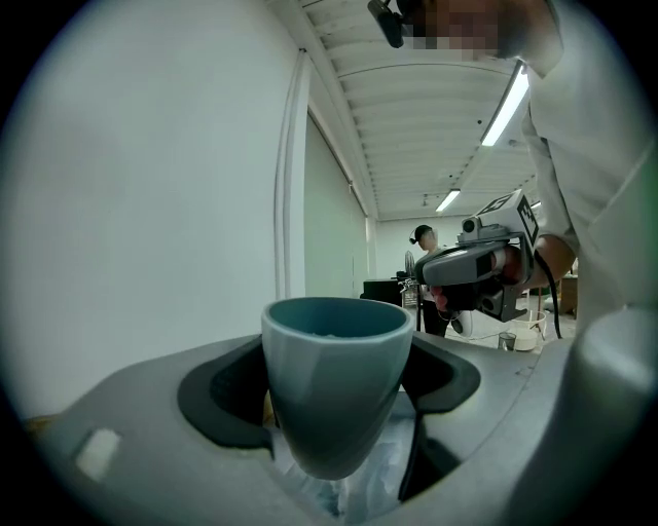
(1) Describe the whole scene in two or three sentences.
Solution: A gripper with dark pads holds a blue-green cup in a white-walled room with a ridged white ceiling and long lights. On the right, a person in a light top is holding a grey handheld device with a black-and-white marker on it. Another person wearing a dark cap is further back in the room.
(2) Of the two, pixel <429, 141> and the teal cup near <336, 383>, which one is farther back?
Solution: pixel <429, 141>
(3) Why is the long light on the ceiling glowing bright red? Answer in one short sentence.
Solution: The ceiling light is glowing white, not red.
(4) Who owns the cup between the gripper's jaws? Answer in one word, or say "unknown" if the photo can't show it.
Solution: Unknown
